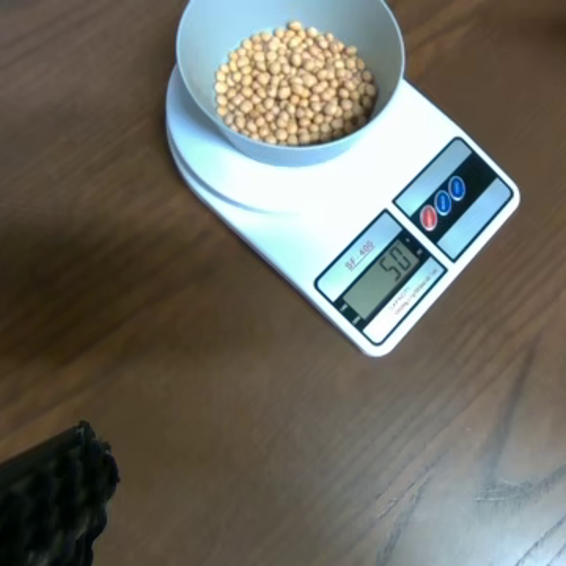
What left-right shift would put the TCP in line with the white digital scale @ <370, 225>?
1.0 cm right

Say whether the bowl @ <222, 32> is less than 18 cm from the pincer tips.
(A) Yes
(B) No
B

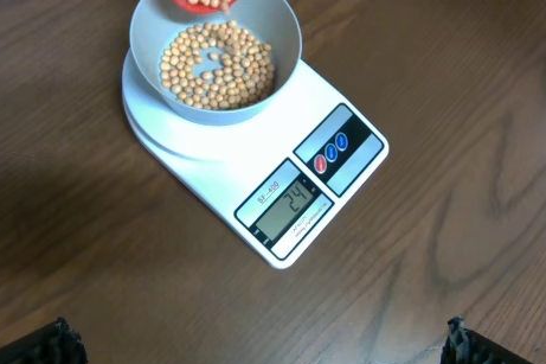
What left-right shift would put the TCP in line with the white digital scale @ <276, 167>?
1.1 cm right

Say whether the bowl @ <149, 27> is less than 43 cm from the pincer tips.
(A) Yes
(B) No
A

